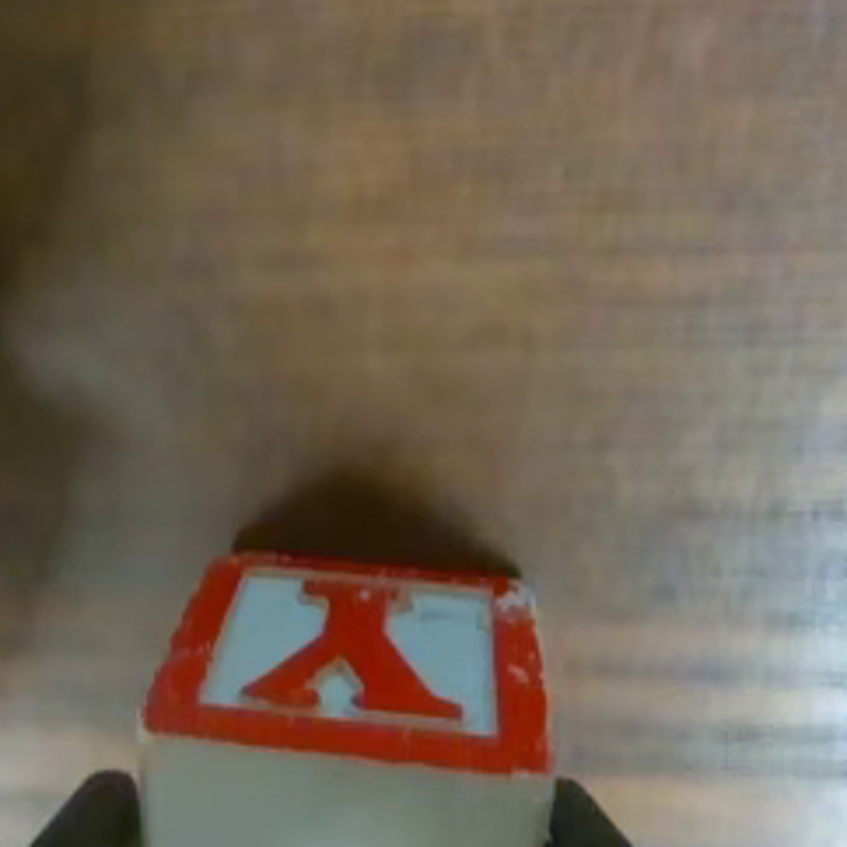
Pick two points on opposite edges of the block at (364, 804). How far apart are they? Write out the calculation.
Real size ~ 2.9 cm
Edges: (144, 802), (546, 806)
Size in pixels = sqrt((546 - 144)**2 + (806 - 802)**2) = 402 px
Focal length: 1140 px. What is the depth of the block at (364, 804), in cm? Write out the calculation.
Distance = focal length * real size / size in pixels = 1140 * 2.9 / 402 = 8.2 cm
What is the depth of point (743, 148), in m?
0.091
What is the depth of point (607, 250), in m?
0.095
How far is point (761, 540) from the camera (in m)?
0.102
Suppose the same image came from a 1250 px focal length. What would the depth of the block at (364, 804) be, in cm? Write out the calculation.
Distance = focal length * real size / size in pixels = 1250 * 2.9 / 402 = 9.0 cm
